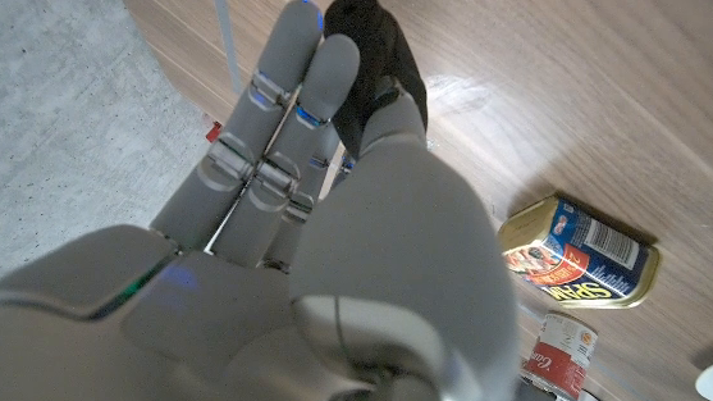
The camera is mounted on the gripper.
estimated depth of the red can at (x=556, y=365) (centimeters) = 41.8
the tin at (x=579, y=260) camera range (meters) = 0.230
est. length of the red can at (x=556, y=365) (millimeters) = 106
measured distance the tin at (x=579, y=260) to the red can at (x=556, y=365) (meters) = 0.291
